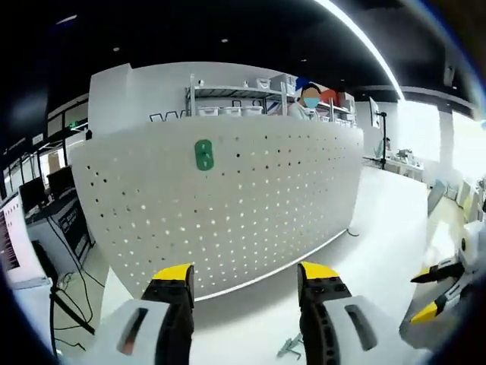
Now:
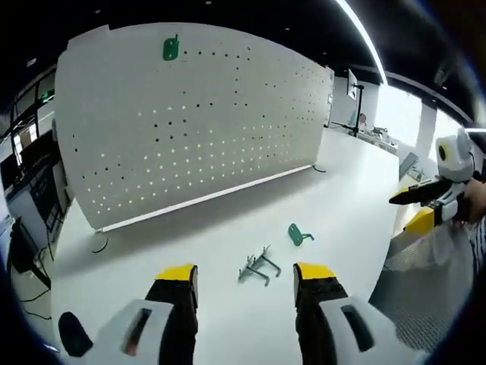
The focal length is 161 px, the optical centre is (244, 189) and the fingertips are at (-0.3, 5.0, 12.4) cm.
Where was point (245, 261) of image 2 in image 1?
[284, 344]
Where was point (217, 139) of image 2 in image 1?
[251, 234]
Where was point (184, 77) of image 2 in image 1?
[220, 184]
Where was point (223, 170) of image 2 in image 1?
[256, 257]
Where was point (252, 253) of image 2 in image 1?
[290, 337]
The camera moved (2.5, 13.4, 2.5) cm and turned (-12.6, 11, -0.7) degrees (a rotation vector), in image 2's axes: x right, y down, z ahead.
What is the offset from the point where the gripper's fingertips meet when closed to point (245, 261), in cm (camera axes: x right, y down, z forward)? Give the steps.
In image 1: (284, 344)
Lens distortion: too large to triangulate
Depth ≈ 22.7 cm
Right of the camera ≈ 0.3 cm
Down from the camera ≈ 10.9 cm
From the fingertips = (right, down, depth) − fingertips = (0.3, 10.9, 22.7) − (-0.3, 5.0, 12.4) = (0.6, 5.9, 10.3) cm
Between the fingers? no
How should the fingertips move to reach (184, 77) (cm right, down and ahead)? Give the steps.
In image 1: (220, 184)
Lens distortion: too large to triangulate
Depth ≈ 20.5 cm
Right of the camera ≈ -9.9 cm
Down from the camera ≈ -18.7 cm
From the fingertips = (right, down, depth) − fingertips = (-9.9, -18.7, 20.5) − (-0.3, 5.0, 12.4) = (-9.6, -23.7, 8.1) cm
Between the fingers? no
